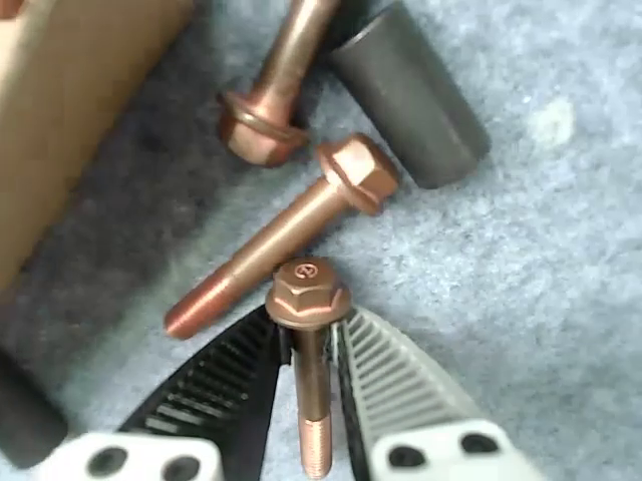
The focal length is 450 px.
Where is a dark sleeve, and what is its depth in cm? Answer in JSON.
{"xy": [406, 95], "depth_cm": 9.7}
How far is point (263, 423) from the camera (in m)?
0.104
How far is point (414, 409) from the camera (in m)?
0.086
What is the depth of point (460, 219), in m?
0.114
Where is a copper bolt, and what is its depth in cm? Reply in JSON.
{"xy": [309, 302], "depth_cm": 10.8}
